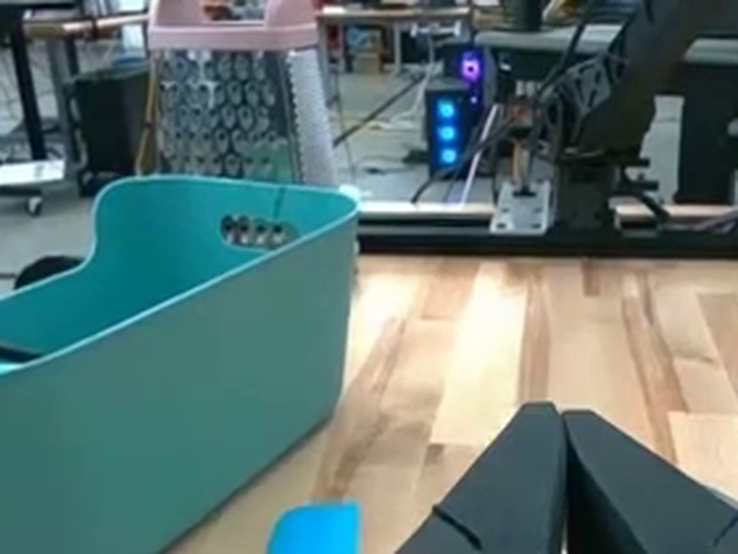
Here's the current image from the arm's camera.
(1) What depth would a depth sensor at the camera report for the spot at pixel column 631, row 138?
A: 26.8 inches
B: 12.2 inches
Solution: A
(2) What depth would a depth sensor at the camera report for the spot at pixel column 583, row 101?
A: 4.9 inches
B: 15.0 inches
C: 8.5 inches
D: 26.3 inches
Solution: D
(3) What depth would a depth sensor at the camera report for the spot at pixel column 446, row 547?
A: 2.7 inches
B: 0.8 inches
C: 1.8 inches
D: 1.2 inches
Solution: A
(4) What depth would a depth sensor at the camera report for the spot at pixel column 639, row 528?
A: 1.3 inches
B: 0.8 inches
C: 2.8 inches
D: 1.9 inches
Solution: C
